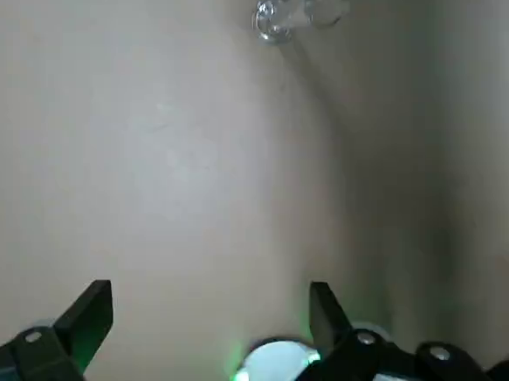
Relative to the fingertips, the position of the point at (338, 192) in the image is higher.
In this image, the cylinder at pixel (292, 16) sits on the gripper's right.
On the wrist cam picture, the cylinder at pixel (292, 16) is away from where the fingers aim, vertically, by 9.1 in up.
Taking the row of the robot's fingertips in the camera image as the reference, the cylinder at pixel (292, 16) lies above it.
